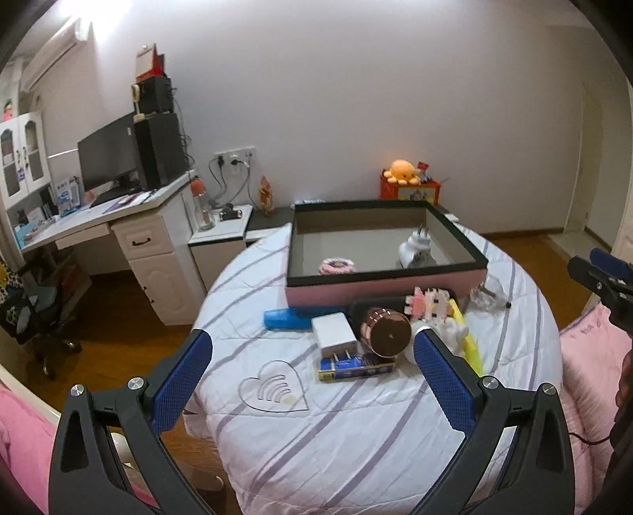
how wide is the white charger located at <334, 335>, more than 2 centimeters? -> Yes
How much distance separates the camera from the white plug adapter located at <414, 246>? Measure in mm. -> 329
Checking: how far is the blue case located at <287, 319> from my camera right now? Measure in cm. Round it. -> 28
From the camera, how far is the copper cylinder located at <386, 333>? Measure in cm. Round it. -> 21
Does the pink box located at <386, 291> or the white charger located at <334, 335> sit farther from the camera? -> pink box
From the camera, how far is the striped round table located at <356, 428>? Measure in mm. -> 175
